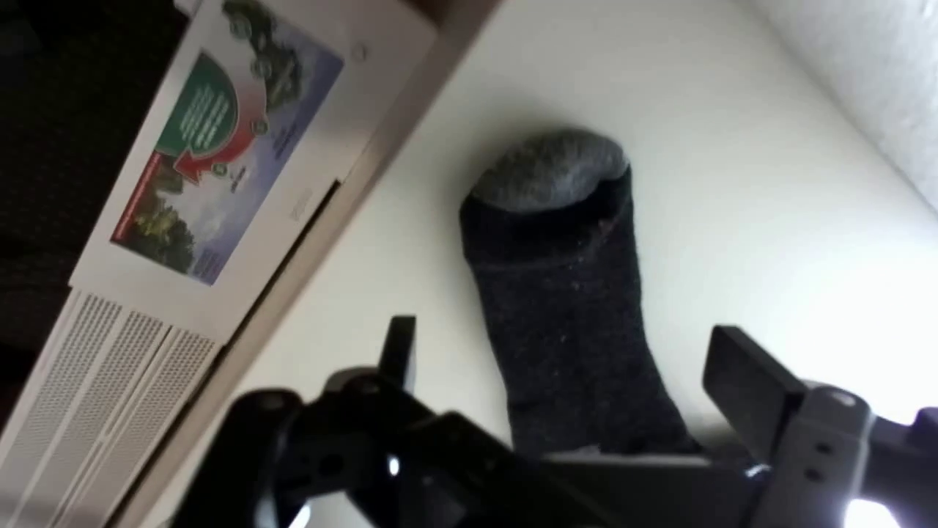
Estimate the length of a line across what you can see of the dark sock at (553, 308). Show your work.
Physical size ≈ 7.0 cm
Opposite edges: (486, 326), (641, 287)
Size in pixels = √((641 − 486)² + (326 − 287)²) = 160 px
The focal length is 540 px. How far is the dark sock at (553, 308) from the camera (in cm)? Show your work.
Depth = focal length × physical size / size in pixels = 540 × 7.0 / 160 = 23.6 cm
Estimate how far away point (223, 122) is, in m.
0.350
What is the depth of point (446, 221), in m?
0.219
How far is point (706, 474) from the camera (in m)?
0.091
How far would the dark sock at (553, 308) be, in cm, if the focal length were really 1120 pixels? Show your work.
Depth = focal length × physical size / size in pixels = 1120 × 7.0 / 160 = 49.0 cm
